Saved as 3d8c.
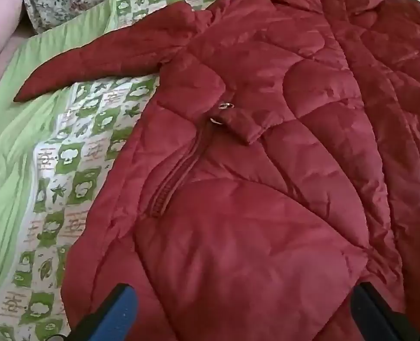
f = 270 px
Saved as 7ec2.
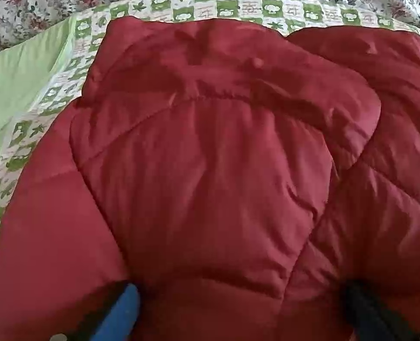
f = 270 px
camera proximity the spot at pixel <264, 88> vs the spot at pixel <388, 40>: the spot at pixel <264, 88>
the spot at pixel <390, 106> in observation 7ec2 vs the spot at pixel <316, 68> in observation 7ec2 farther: the spot at pixel <316, 68> in observation 7ec2
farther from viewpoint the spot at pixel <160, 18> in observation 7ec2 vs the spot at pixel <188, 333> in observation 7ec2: the spot at pixel <160, 18> in observation 7ec2
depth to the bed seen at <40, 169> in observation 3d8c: 31.5 cm
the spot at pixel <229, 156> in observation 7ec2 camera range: 10.6 cm
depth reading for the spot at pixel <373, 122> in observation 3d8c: 22.8 cm
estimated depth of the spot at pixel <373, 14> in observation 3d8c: 35.7 cm
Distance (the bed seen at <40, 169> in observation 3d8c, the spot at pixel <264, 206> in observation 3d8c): 30.6 cm
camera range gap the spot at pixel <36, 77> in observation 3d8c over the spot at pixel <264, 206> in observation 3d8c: 28.8 cm
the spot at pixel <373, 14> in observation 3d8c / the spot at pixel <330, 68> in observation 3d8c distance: 24.3 cm
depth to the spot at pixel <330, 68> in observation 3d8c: 27.2 cm
